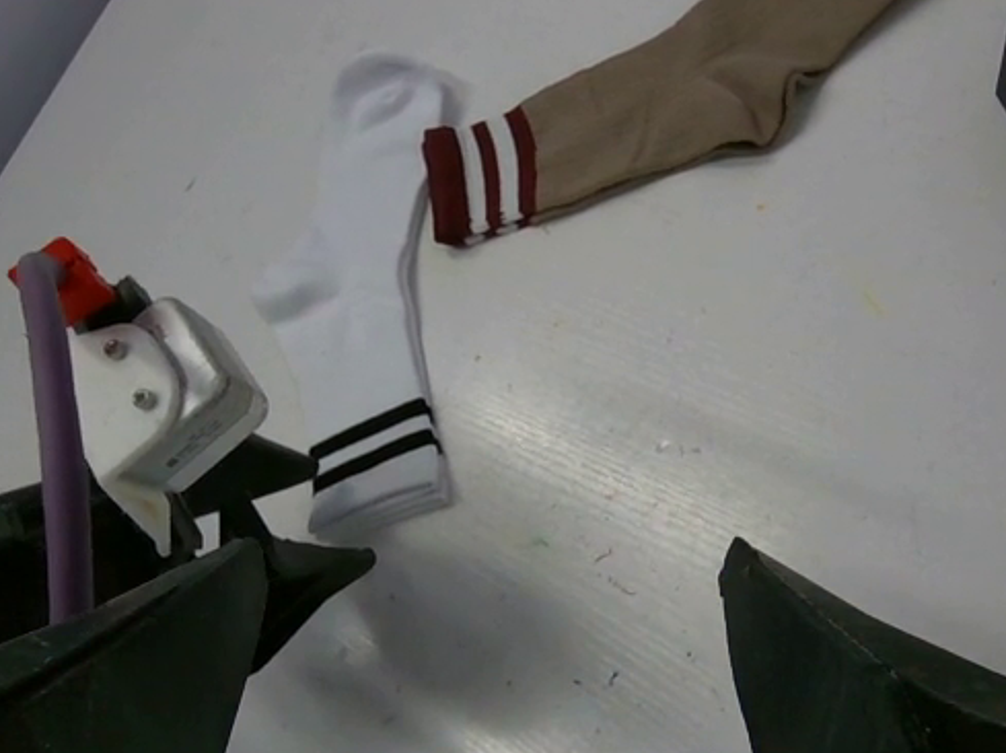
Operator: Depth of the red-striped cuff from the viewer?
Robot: 43.5 cm.
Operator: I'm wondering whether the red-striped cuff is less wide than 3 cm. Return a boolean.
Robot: False
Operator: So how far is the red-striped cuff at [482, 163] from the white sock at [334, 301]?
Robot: 11.3 cm.
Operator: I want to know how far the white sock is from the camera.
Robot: 46.2 cm.
